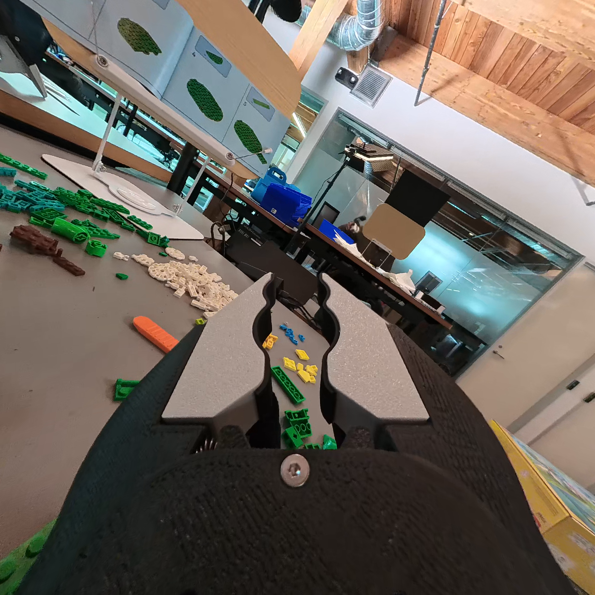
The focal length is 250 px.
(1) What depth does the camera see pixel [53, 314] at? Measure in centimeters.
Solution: approx. 17.7 cm
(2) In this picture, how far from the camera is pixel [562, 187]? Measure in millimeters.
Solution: approx. 3017 mm
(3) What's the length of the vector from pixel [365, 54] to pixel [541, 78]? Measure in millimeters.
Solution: approx. 1959 mm
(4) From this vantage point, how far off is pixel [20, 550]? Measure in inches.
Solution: approx. 3.5 in
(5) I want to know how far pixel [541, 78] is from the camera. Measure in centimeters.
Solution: approx. 262.9 cm
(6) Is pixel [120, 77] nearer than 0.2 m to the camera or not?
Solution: nope
